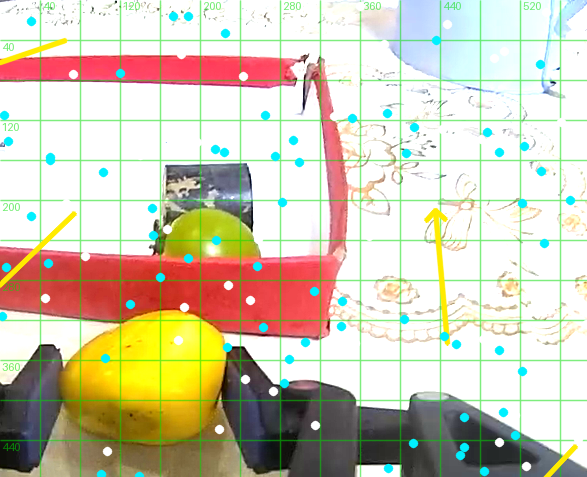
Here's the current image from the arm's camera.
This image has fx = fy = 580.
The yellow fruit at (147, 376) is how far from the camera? 12.6 centimetres.
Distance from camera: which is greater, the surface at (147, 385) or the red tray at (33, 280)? I think the red tray at (33, 280).
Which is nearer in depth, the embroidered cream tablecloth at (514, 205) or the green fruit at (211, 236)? Closer: the green fruit
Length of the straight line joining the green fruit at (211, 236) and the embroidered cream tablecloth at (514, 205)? The distance is about 17.6 centimetres.
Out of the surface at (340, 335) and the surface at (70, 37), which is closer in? The surface at (340, 335), it seems.
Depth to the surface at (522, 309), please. Estimated at 22.4 centimetres.
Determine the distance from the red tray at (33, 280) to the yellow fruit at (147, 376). 8.0 centimetres or so.
